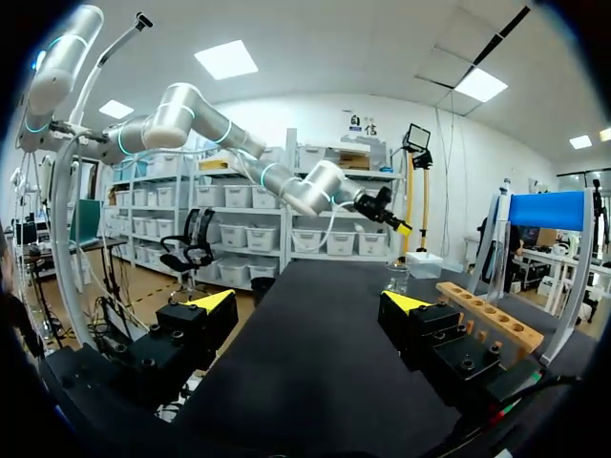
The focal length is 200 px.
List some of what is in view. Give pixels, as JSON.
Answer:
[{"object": "rack", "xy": [492, 319]}]

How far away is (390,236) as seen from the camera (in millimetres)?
2286

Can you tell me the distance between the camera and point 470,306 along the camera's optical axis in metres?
0.199

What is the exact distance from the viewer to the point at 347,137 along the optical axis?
7.745ft

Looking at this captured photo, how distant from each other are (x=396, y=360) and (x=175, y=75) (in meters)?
3.136

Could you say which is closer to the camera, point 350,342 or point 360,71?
point 350,342

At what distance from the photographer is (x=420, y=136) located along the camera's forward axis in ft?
5.255

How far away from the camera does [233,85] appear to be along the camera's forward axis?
7.051ft

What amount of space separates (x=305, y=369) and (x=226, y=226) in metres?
1.987

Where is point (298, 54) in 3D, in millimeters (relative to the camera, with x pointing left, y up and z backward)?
(120, 1810, -1611)

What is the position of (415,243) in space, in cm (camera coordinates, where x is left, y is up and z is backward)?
(-134.4, -26.5, -229.2)

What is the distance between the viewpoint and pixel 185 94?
15.10 inches

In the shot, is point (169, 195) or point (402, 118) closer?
point (169, 195)

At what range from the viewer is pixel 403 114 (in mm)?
2281

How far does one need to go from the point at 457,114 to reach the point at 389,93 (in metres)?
1.249

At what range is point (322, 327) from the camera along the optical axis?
0.324 m

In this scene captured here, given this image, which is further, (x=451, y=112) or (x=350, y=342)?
(x=451, y=112)

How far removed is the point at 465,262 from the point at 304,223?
7.665 ft
